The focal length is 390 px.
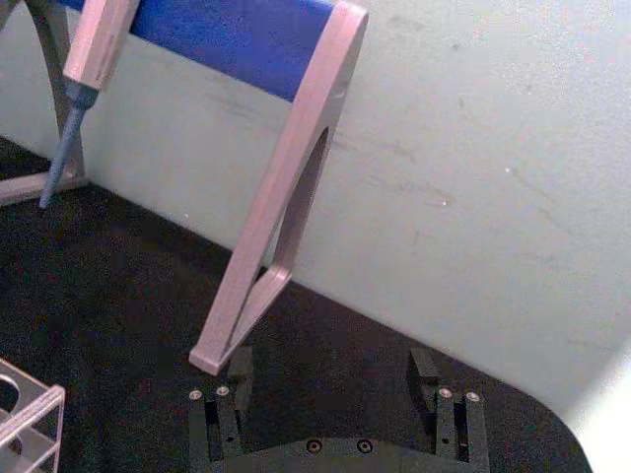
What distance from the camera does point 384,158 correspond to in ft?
1.270

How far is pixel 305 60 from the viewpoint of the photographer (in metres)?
0.259

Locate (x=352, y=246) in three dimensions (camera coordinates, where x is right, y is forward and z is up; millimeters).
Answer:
(43, 427, -11)

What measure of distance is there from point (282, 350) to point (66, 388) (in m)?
0.165

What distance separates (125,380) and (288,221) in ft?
0.635

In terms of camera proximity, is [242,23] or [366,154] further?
[366,154]

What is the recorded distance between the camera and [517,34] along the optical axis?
32.3 centimetres

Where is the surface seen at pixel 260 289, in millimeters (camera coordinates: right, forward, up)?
(-52, 389, -52)

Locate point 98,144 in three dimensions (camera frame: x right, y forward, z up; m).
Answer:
(-0.262, 0.470, 0.113)

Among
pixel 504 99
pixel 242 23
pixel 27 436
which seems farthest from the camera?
pixel 504 99

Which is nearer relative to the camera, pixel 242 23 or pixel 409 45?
pixel 242 23

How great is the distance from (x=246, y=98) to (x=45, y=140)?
0.290 m

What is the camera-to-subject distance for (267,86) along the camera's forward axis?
26.7cm

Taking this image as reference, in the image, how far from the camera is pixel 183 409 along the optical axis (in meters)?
0.265

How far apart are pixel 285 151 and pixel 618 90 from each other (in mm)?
286

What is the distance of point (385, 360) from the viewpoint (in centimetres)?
38.6

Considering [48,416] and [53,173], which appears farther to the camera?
[53,173]

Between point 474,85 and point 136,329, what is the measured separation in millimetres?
357

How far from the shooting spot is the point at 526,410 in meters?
0.398

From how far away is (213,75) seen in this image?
15.97 inches

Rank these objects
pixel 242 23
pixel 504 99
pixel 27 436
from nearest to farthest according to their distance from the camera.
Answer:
1. pixel 27 436
2. pixel 242 23
3. pixel 504 99

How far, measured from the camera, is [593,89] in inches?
12.77

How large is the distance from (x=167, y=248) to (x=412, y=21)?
328mm
